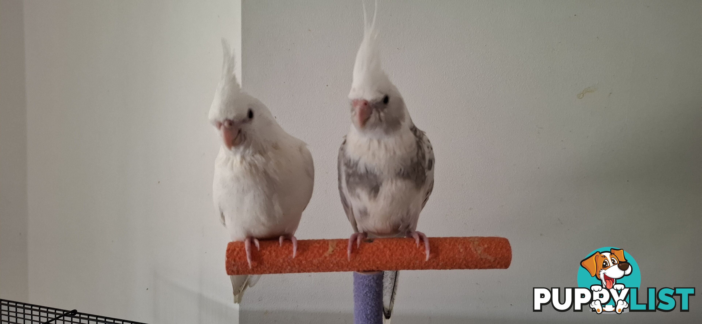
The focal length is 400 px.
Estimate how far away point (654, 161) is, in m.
0.478
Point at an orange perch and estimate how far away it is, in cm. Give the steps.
Position in the image: (371, 255)
Endpoints: (226, 261), (510, 251)
Size in pixels = √((510 − 226)² + (261 − 251)²) = 284 px
Actual size ≈ 23.5 cm
Distance from the camera = focal length × actual size ÷ size in pixels = 400 × 23.5 ÷ 284 = 33.1 cm
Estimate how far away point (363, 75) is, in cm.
33.3
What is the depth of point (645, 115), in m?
0.479
